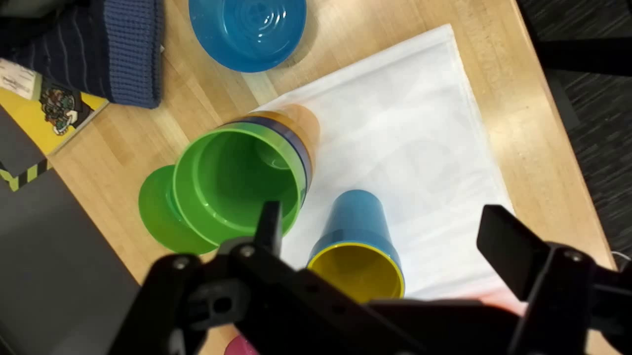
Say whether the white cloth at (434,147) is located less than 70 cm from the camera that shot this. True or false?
True
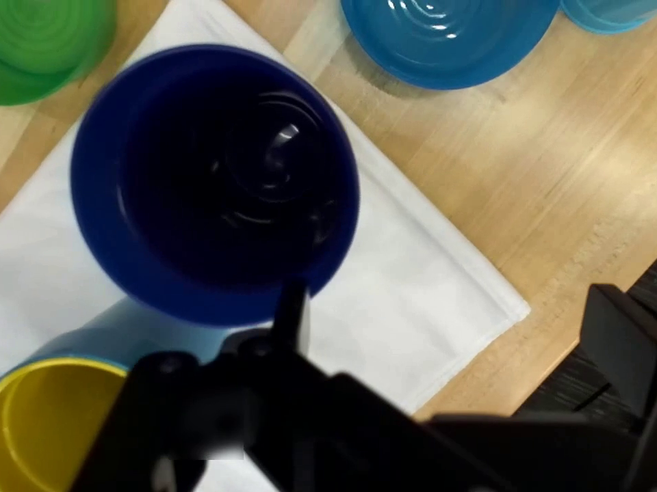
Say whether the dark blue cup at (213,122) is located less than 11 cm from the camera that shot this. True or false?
False
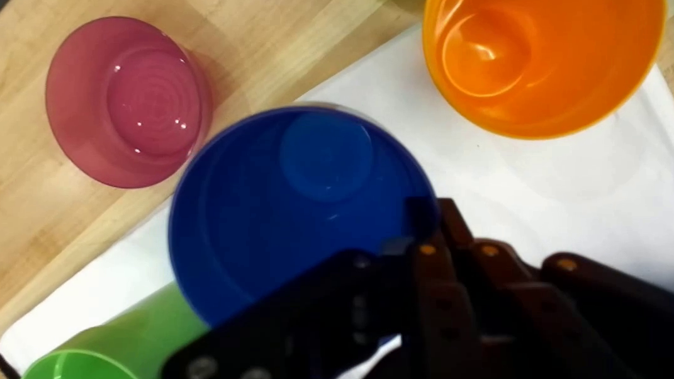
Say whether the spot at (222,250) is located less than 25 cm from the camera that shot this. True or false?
True
